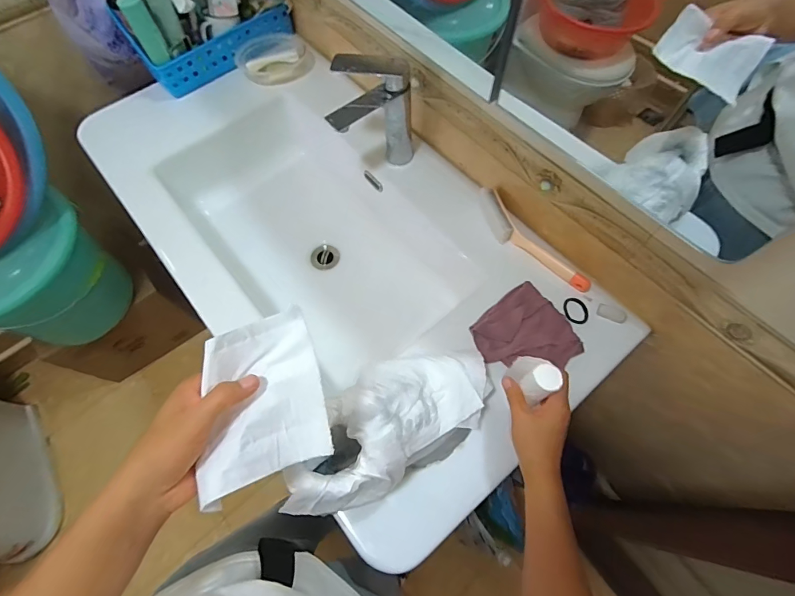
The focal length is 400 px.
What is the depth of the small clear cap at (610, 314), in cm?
60.1
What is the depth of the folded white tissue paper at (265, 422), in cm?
32.6
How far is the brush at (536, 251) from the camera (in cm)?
64.6
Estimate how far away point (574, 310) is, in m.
0.608
